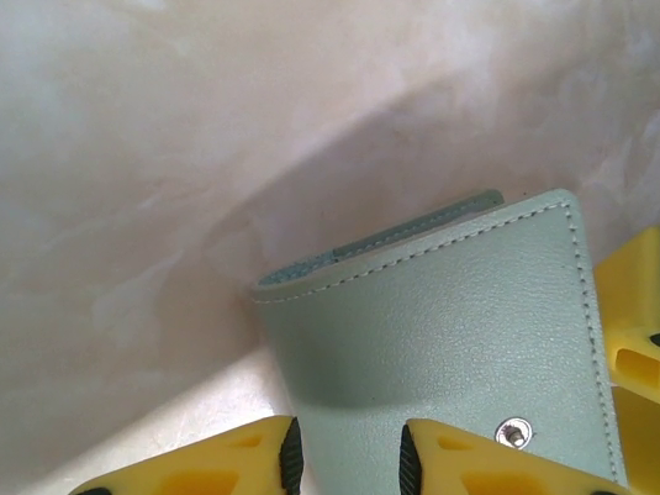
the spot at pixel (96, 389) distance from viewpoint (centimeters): 9.9
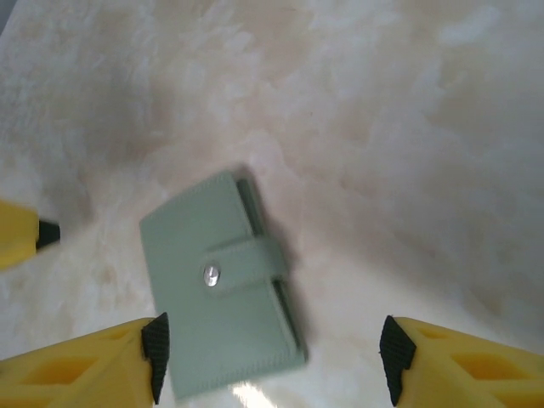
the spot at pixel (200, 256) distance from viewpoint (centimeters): 18.2
